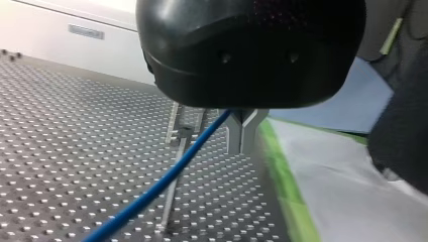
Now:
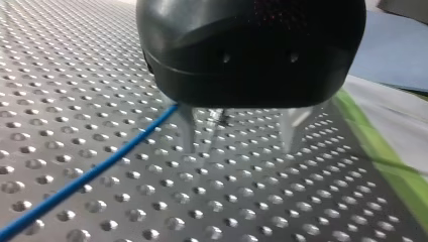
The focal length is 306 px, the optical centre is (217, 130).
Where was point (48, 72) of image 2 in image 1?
[11, 204]
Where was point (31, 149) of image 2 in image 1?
out of view
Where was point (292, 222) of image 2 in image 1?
out of view
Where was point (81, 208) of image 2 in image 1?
out of view
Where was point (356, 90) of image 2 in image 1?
[296, 149]
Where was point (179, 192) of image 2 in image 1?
out of view
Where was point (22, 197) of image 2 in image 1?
out of view
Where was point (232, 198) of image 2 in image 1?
out of view
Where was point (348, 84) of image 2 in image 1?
[289, 142]
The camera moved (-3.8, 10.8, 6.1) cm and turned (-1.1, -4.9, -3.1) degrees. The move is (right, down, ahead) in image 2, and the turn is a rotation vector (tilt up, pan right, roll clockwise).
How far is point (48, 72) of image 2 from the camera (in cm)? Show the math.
Match in image 1: (11, 204)
Lens distortion: small
Without the rotation = (11, 204) rotated by (1.1, 4.9, 3.1) degrees = (44, 184)
Shift in y = 184 − 72 = 112 px
Pixels from centre = 184 − 130 = 54 px
Depth = (focal length × move down − pixels from centre × move ahead) ÷ shift = (306 × 10.8 − 54 × 6.1) ÷ 112 = (3304.8 − 329.4) ÷ 112 = 2975.4 ÷ 112 = 26.6 cm
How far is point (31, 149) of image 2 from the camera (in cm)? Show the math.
Match in image 1: out of view, so can't triangulate
Estimated depth ≈ 17.5 cm
